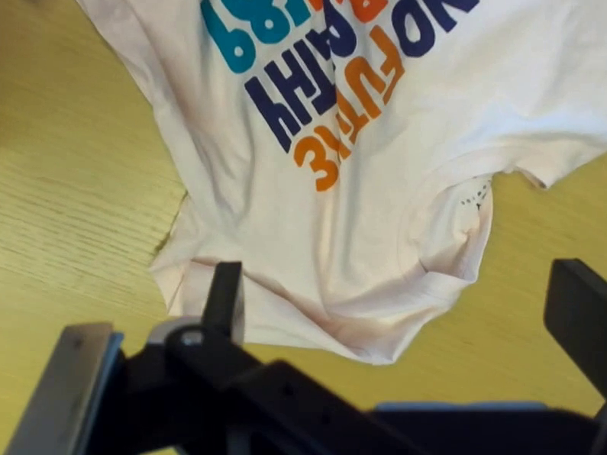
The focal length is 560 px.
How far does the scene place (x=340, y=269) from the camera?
432mm

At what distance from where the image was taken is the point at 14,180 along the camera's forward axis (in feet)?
1.291

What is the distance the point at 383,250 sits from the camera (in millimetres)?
430

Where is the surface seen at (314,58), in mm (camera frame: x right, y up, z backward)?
(8, 116, -382)

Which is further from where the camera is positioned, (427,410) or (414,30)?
(414,30)

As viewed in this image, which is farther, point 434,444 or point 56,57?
point 56,57

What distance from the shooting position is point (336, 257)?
428 millimetres

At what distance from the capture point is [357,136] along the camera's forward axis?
401 mm

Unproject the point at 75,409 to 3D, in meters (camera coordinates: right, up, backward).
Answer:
(-0.038, -0.030, -0.093)

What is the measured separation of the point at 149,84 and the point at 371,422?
1.100 ft

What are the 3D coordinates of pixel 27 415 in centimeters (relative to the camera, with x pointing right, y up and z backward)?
(-4.5, -3.1, -9.2)

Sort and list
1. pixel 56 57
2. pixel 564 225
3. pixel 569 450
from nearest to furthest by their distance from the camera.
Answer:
1. pixel 569 450
2. pixel 56 57
3. pixel 564 225

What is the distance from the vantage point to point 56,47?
0.368 meters

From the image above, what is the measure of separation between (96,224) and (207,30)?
160 millimetres

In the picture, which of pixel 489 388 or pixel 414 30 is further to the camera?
pixel 489 388

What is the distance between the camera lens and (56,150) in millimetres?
390

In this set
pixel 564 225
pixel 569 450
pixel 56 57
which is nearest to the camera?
pixel 569 450

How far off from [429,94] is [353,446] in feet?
1.146

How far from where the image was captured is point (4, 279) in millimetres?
417

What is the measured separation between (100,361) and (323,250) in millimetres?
330

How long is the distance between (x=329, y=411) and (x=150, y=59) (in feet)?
1.079

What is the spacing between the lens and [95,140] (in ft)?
1.279

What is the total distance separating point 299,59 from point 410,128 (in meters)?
0.092
